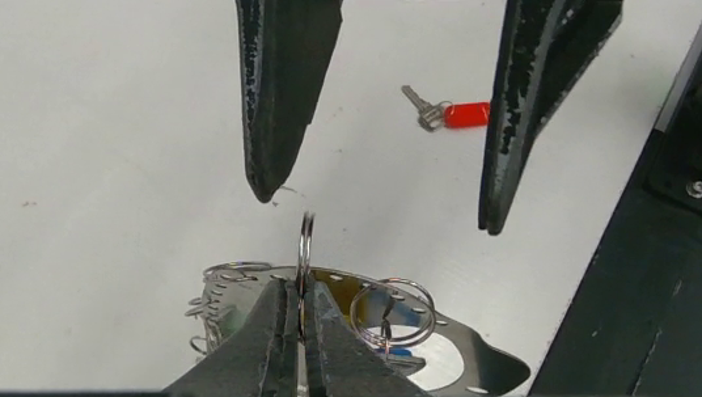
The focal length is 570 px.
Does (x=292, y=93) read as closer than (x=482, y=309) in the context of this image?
Yes

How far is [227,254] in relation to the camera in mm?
435

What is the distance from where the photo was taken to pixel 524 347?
1.355 feet

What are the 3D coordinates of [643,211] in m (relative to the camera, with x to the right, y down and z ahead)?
(0.231, 0.011, 0.465)

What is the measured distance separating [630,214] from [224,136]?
335 mm

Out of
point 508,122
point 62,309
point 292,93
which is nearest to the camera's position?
point 508,122

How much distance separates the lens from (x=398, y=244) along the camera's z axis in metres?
0.444

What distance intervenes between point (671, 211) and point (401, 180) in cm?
21.4

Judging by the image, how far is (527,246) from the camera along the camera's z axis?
447mm

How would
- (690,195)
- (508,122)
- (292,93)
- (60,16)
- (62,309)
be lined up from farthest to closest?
1. (60,16)
2. (690,195)
3. (62,309)
4. (292,93)
5. (508,122)

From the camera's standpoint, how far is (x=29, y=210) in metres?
0.445

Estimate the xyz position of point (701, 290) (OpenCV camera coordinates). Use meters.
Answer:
(0.260, 0.069, 0.437)

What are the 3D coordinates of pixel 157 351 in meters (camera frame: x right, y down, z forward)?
(-0.141, 0.112, 0.400)

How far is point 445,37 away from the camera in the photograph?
53.4 centimetres

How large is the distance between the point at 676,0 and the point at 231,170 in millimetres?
447

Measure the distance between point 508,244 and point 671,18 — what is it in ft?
0.937

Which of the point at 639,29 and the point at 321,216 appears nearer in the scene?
the point at 321,216

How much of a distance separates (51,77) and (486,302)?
0.425 metres

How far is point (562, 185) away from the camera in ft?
1.551

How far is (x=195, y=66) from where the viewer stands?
1.683 ft

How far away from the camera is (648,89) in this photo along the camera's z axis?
51.7 cm

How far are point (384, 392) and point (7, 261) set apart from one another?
44.5 cm
